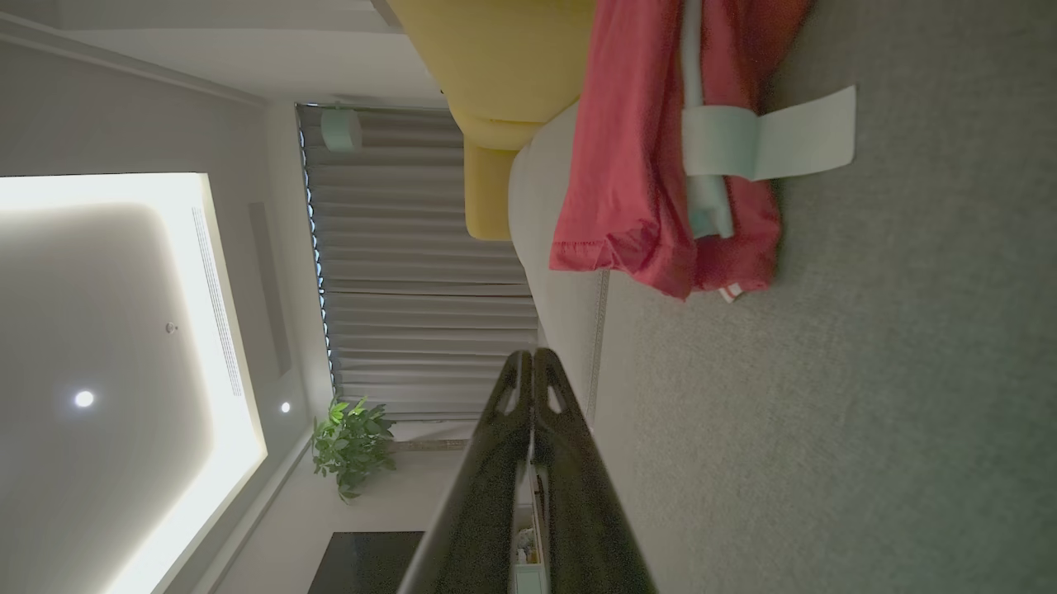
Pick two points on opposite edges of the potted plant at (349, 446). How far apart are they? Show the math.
Actual size ~ 74.6 cm
Edges: (315, 472), (385, 419)
Apparent size = sqrt((385 - 315)**2 + (472 - 419)**2) = 88 px
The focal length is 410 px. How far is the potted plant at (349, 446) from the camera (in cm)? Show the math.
Distance from the camera = focal length * actual size / apparent size = 410 * 74.6 / 88 = 347.6 cm
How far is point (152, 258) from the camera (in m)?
2.305
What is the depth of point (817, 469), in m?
0.137
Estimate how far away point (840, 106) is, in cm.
12.8
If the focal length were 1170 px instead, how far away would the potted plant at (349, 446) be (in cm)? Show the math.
Distance from the camera = focal length * actual size / apparent size = 1170 * 74.6 / 88 = 991.8 cm
